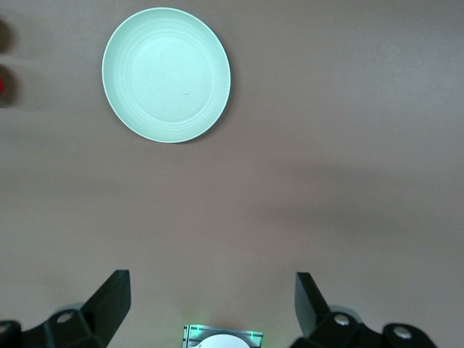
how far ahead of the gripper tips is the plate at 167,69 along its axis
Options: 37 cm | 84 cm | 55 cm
37 cm
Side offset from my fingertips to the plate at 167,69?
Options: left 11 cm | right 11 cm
left 11 cm
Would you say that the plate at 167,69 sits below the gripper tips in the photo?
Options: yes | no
no
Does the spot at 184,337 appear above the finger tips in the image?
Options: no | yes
no
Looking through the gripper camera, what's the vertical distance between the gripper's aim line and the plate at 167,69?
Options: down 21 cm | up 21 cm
up 21 cm
